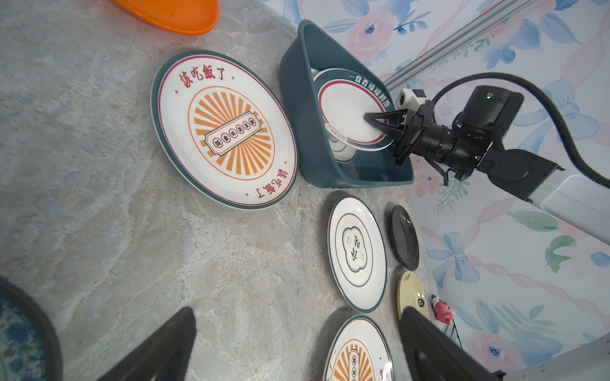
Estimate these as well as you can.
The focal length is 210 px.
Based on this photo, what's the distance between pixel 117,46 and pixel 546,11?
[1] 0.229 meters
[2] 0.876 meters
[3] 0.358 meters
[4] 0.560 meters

2

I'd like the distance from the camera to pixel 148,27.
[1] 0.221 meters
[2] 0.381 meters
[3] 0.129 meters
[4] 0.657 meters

1

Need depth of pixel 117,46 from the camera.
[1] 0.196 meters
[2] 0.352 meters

1

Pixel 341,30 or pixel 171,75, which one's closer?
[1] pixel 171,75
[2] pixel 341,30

1

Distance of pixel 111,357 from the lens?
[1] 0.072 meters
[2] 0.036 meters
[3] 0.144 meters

3

